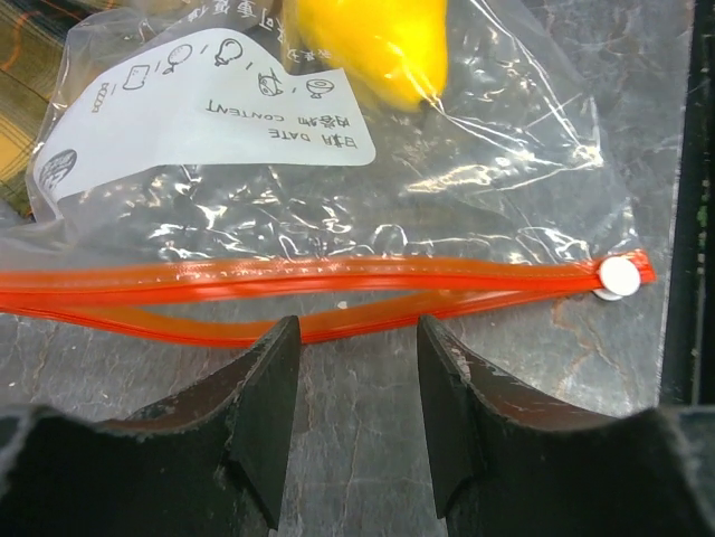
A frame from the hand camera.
The spot at 502,196 — depth? Reply in plain English.
Answer:
That's 19.8 cm.
Which is nearest the camera out of the spot at 457,415 and the spot at 686,122? Reply in plain English.
Answer:
The spot at 457,415 is nearer the lens.
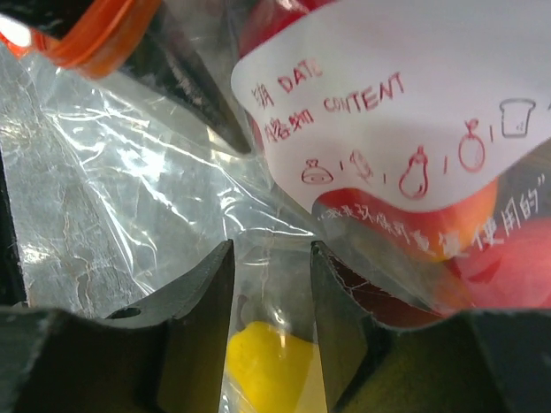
The spot at 76,195 — depth? Reply in plain English.
Answer:
That's 17.6 cm.
Which is nearest the camera out of the spot at 549,105 and the spot at 286,214? Reply in plain English.
Answer:
The spot at 549,105 is nearer the lens.
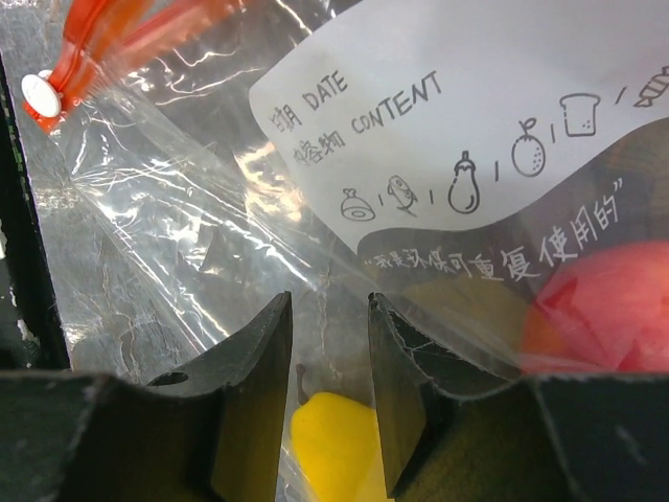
The spot at 171,53 — depth? Reply in plain English.
Answer:
That's 16.2 cm.
Which is nearest the camera out of the spot at 301,230 and the spot at 485,56? Reply in plain English.
Answer:
The spot at 485,56 is nearer the lens.
